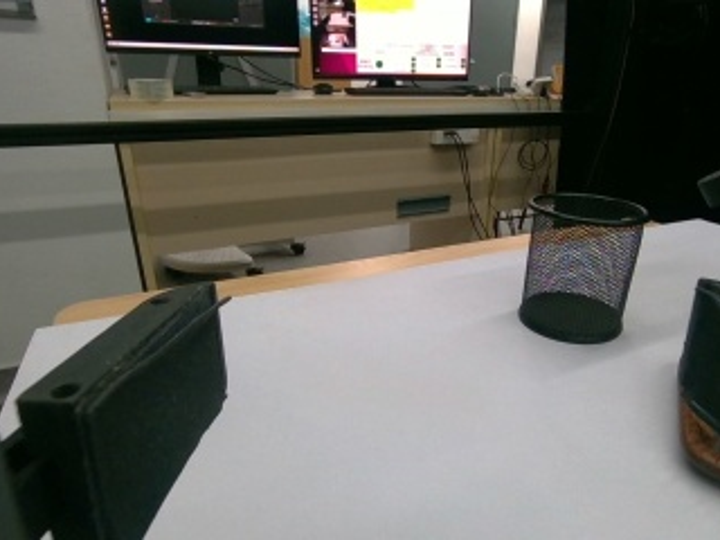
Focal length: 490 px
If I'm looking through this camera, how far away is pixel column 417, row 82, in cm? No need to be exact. 185 cm
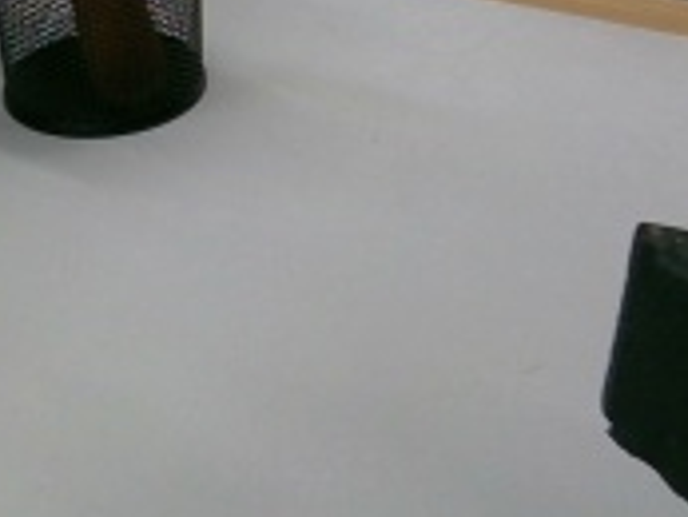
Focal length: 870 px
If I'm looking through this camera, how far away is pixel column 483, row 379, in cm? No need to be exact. 23 cm
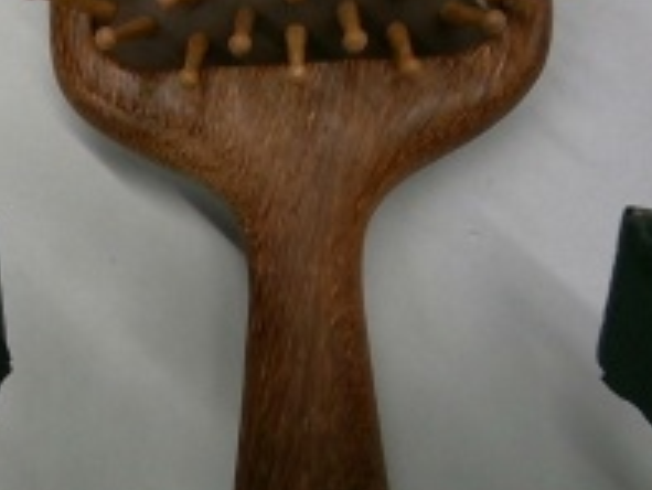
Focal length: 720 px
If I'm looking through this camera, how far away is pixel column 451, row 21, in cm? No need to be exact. 11 cm
